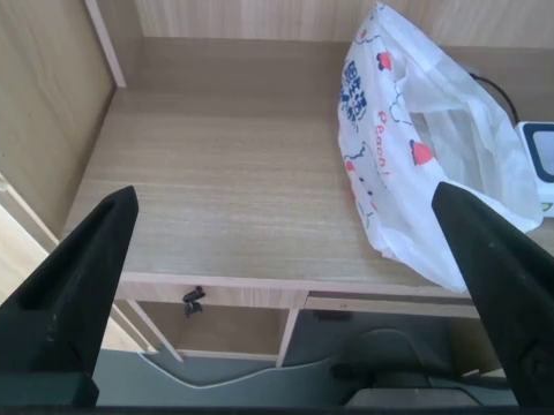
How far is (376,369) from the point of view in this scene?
0.967m

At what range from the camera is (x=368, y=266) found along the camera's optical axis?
16.43 inches

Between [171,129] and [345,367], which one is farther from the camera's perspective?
[345,367]

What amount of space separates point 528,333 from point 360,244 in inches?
13.74

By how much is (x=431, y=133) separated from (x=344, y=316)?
655mm

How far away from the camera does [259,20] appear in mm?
607

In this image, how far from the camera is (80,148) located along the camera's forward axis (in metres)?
0.481

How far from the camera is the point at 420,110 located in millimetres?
529

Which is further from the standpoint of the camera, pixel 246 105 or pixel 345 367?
pixel 345 367

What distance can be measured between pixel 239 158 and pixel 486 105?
307 millimetres

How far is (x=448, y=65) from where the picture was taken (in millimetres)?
512

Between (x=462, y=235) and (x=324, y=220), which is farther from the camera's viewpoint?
(x=324, y=220)

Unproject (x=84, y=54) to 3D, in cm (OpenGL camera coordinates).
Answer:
(-24.6, 19.6, -47.5)

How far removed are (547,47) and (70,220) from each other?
0.768 m

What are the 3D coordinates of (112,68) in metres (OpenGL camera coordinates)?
(-0.233, 0.197, -0.527)

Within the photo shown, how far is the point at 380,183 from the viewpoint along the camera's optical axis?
1.398 ft

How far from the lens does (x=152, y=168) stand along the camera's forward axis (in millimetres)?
473

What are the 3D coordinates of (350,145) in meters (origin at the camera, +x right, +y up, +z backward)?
(0.087, 0.074, -0.472)

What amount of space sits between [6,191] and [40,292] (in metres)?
0.359

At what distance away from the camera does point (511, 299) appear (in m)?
0.091

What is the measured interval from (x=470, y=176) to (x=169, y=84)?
1.406 feet

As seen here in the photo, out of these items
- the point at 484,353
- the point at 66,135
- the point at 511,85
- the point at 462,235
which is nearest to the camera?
the point at 462,235

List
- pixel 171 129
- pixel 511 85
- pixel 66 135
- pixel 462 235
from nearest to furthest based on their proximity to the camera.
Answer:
pixel 462 235, pixel 66 135, pixel 171 129, pixel 511 85
